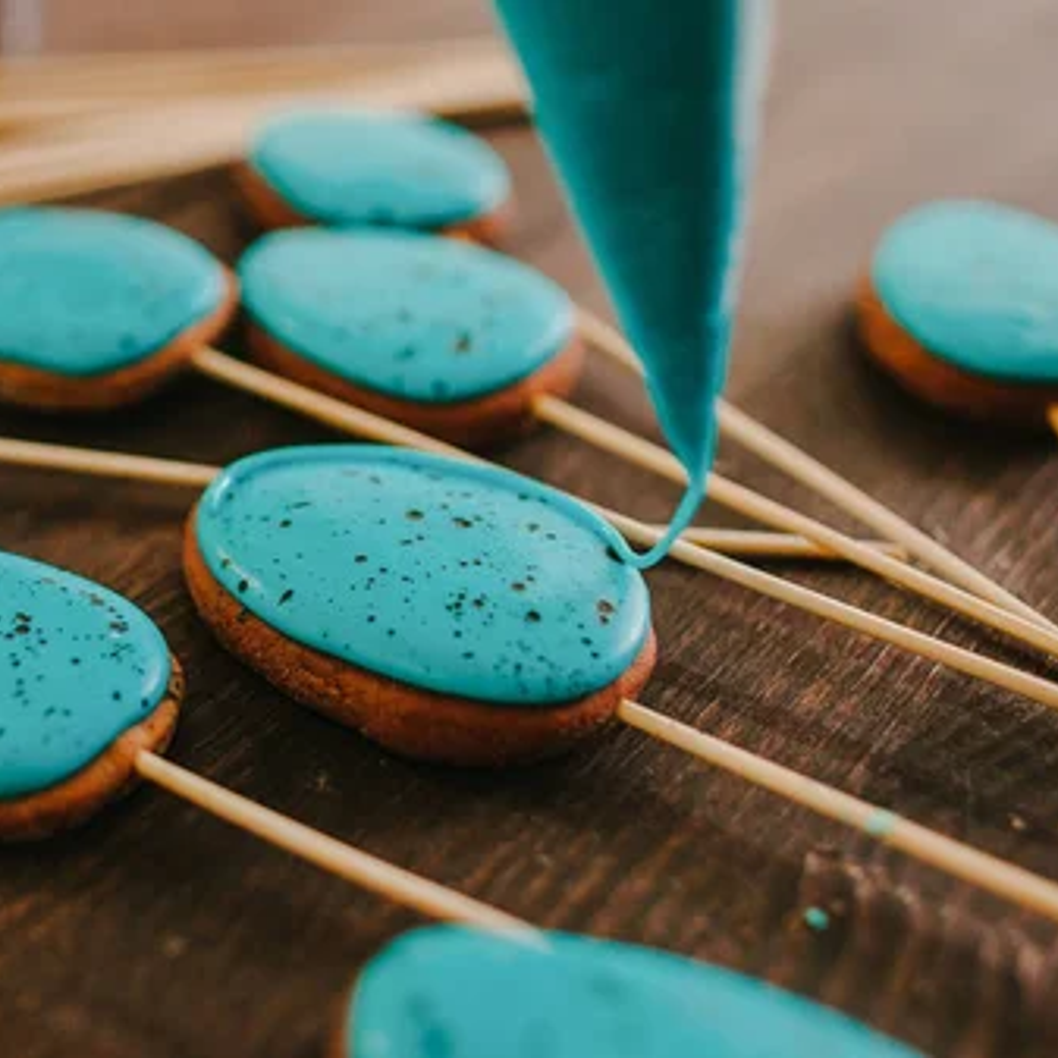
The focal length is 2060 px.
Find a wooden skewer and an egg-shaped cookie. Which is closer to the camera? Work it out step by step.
Wooden skewer: pixel (171, 475), depth ~ 30.2 cm
Egg-shaped cookie: pixel (422, 598), depth ~ 26.3 cm
Comparison: 26.3 < 30.2
Answer: egg-shaped cookie
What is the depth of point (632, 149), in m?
0.23
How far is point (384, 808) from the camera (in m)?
0.26
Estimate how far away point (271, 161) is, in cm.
36.9
